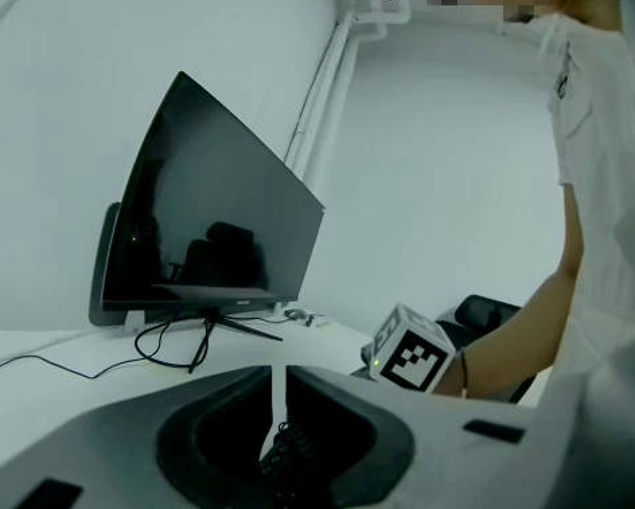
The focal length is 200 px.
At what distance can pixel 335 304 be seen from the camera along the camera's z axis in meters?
1.132

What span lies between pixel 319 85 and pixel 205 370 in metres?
1.260

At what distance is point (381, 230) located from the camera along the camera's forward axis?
3.690ft

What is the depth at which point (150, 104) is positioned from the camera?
30.4 centimetres

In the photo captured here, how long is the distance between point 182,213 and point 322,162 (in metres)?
0.937

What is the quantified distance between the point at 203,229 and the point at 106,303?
0.644 ft

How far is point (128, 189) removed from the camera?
0.611ft

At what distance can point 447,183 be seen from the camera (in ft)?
3.446

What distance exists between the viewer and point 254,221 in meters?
0.436

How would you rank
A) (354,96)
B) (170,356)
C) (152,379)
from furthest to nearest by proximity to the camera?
(354,96) → (170,356) → (152,379)

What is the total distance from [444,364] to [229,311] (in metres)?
0.578

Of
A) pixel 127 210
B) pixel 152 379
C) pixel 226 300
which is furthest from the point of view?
pixel 226 300

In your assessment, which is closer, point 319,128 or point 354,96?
point 319,128

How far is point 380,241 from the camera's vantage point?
111.8cm

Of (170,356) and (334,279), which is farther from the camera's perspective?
(334,279)

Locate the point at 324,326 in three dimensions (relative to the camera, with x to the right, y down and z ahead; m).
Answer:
(0.040, 0.333, 0.914)

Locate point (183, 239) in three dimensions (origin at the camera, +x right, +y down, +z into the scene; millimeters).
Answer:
(-216, -28, 284)

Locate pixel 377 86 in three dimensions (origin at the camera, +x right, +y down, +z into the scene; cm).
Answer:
(48.6, -122.0, 127.0)

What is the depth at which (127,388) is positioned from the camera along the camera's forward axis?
6.94 inches

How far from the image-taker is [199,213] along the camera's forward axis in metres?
0.301

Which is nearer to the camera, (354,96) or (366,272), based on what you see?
(366,272)

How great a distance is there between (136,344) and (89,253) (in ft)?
0.717

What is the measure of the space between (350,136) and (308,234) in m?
0.940
